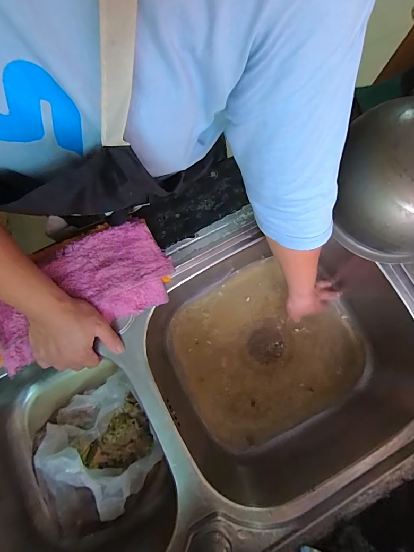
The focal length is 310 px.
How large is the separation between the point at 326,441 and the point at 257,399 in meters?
0.139

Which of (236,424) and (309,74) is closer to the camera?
(309,74)

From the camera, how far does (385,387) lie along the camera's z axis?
550mm

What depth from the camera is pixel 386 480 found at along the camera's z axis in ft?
1.406

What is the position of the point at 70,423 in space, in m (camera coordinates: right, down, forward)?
(-0.243, 0.260, 0.562)

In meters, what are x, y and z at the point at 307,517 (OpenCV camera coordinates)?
(0.131, 0.314, 0.417)

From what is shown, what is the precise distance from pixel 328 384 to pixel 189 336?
0.288 m

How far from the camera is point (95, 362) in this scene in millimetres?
454

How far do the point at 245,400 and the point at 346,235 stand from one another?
0.359m

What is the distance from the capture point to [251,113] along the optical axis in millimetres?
236

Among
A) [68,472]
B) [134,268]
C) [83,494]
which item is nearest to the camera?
[134,268]

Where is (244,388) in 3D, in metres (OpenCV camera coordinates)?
(0.073, 0.218, 0.610)

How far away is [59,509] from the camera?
52.6cm

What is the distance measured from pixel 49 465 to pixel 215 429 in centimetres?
27.6

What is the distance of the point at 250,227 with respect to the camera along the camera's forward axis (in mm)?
478

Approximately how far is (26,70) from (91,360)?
0.354 metres

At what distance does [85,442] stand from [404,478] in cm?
49.1

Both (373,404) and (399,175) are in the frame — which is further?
(373,404)

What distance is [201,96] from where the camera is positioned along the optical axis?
8.58 inches

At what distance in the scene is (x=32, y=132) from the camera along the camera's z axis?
22.7cm

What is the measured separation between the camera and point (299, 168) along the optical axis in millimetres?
293

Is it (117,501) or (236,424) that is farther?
(236,424)

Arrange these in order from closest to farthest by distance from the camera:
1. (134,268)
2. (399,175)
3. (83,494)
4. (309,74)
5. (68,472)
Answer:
(309,74) → (399,175) → (134,268) → (68,472) → (83,494)
